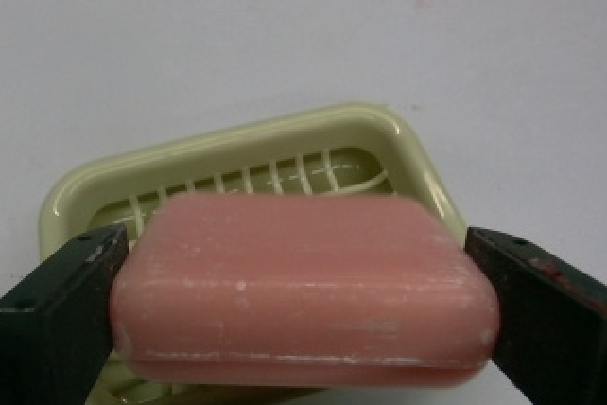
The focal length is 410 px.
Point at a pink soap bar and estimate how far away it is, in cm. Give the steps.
Pixel: (294, 290)
Endpoints: (114, 290), (492, 290)
Size in the image = 492 - 114 = 378 px
Actual size ≈ 7.2 cm
Depth = focal length × actual size / size in the image = 410 × 7.2 / 378 = 7.8 cm
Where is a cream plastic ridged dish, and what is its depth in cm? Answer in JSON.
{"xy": [343, 150], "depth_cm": 14.5}
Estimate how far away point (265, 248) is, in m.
0.084
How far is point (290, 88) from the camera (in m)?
0.185
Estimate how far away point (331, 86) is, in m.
0.185
